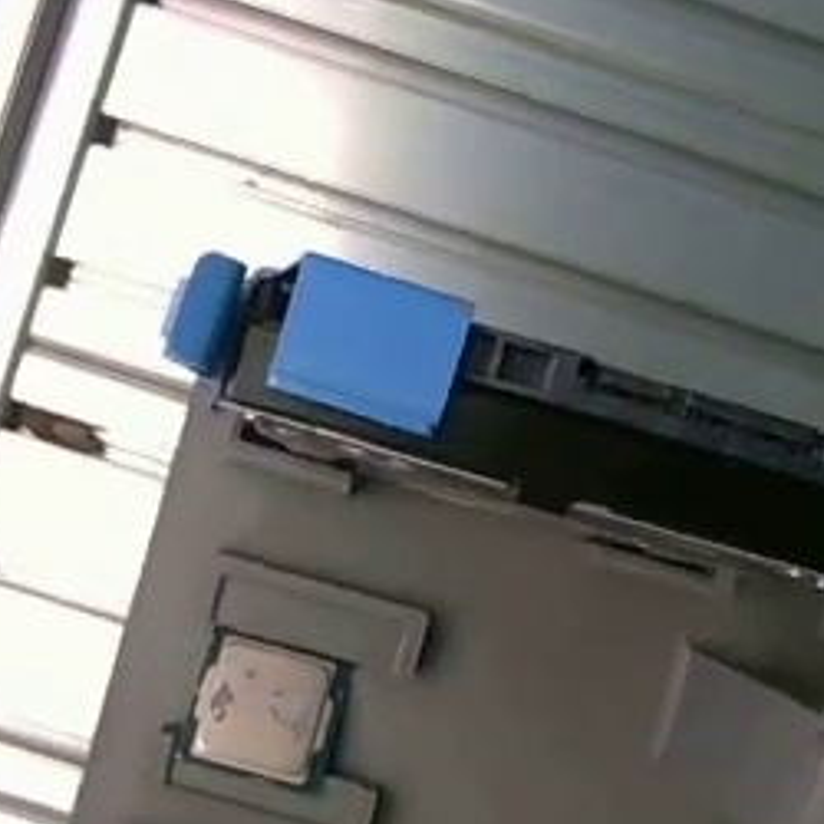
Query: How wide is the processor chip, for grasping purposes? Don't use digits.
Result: Three centimetres
